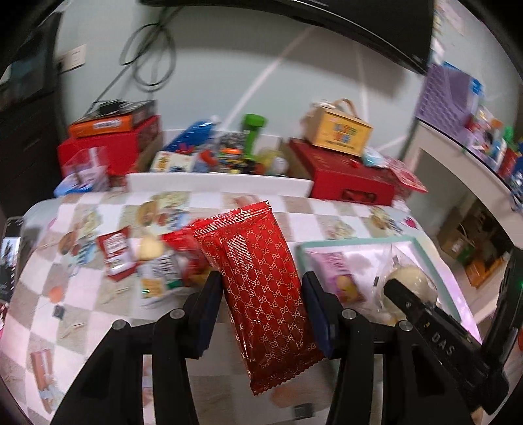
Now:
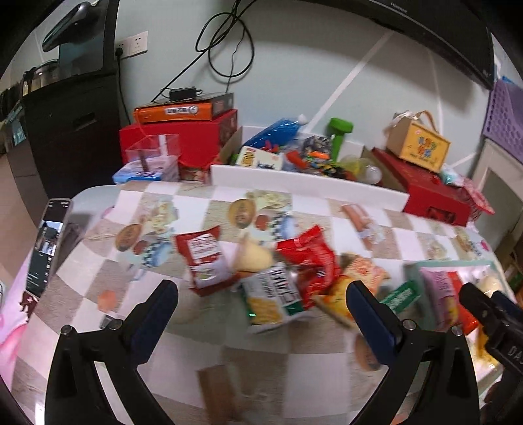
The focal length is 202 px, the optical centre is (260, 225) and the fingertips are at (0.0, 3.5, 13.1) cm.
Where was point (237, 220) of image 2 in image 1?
[143, 220]
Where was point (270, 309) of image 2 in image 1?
[156, 286]
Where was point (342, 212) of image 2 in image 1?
[234, 203]
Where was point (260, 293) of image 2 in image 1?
[150, 275]
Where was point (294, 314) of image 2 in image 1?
[173, 289]
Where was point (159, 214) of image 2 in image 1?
[88, 221]
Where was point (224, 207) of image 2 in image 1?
[135, 210]
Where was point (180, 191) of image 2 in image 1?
[103, 200]
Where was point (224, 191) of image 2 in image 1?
[137, 195]
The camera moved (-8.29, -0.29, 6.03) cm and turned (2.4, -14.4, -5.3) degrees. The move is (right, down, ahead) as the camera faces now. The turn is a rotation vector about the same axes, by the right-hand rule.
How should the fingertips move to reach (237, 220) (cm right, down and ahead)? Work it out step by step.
In image 1: (143, 220)
Lens distortion: too large to triangulate
Depth by eye ≈ 27.9 cm
Right of the camera = (x - centre x) * depth / focal length = (237 - 260) * 27.9 / 202 = -3.2 cm
Down from the camera = (y - centre y) * depth / focal length = (220 - 225) * 27.9 / 202 = -0.7 cm
Offset = (right, down, depth) - fingertips = (-3.2, -0.7, 27.9) - (0.0, 3.5, 13.1) = (-3.2, -4.2, 14.8) cm
If I closed now, would that point be between the fingertips? no
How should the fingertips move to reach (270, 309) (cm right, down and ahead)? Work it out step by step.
In image 1: (156, 286)
Lens distortion: too large to triangulate
Depth by eye ≈ 17.0 cm
Right of the camera ≈ 0.9 cm
Down from the camera ≈ 7.5 cm
Offset = (right, down, depth) - fingertips = (0.9, 7.5, 17.0) - (0.0, 3.5, 13.1) = (0.9, 4.0, 3.9) cm
If I closed now, would that point be between the fingertips? no
